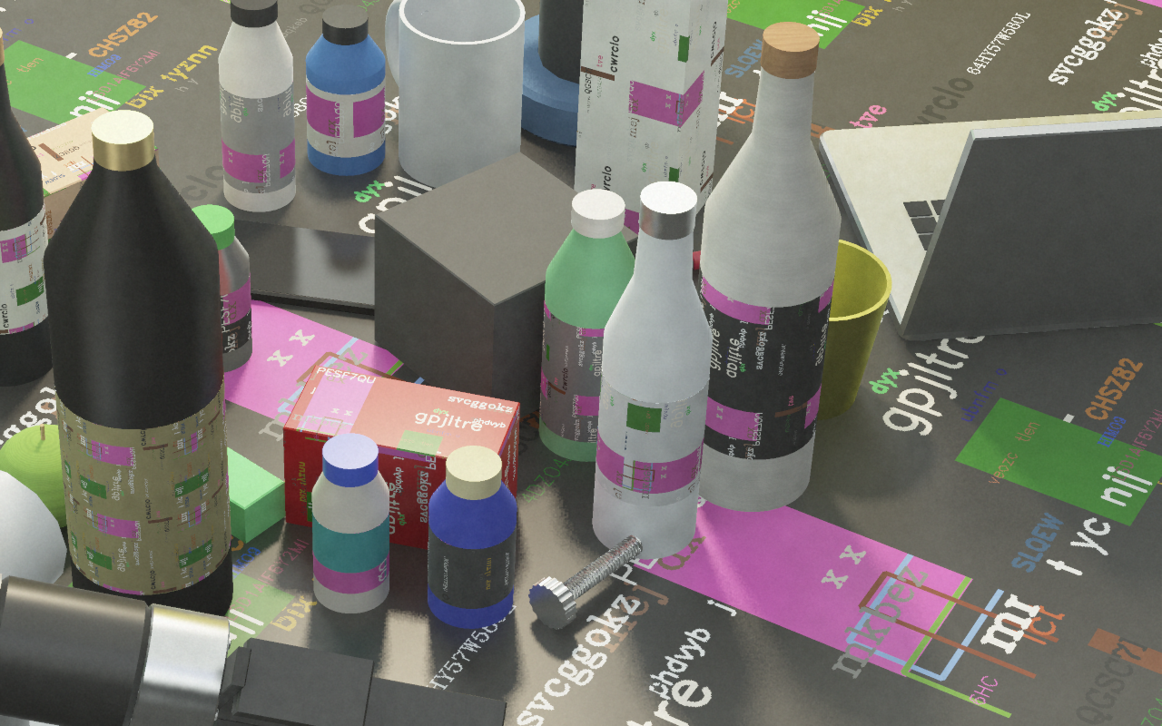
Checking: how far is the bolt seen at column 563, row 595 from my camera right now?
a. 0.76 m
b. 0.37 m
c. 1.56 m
c
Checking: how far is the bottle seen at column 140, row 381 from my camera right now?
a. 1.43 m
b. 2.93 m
a
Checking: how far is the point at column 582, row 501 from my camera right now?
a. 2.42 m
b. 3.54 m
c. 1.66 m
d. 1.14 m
c
